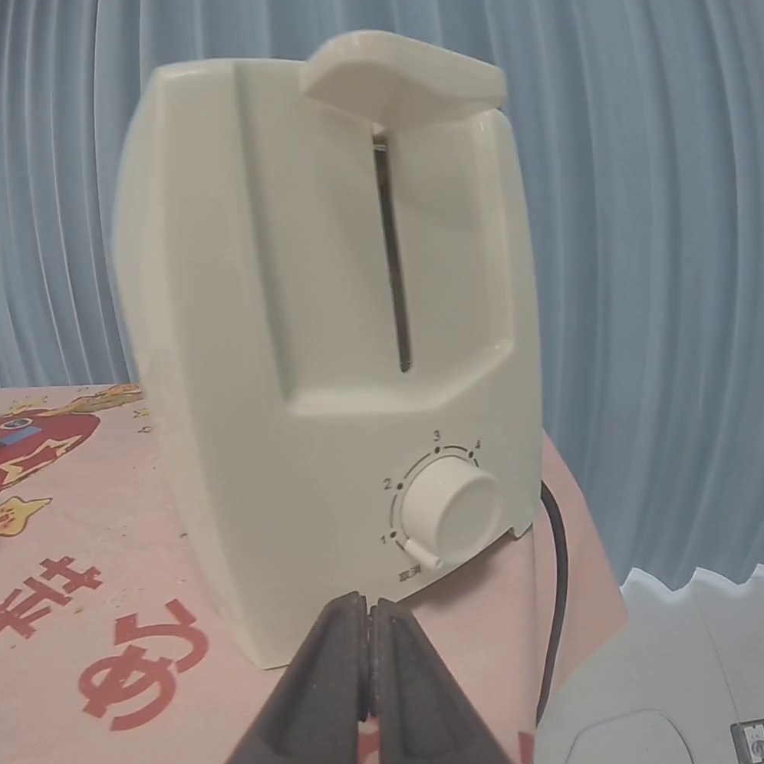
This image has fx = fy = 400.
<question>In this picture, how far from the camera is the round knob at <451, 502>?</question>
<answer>10.4 cm.</answer>
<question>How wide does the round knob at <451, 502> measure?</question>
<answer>3.3 cm.</answer>
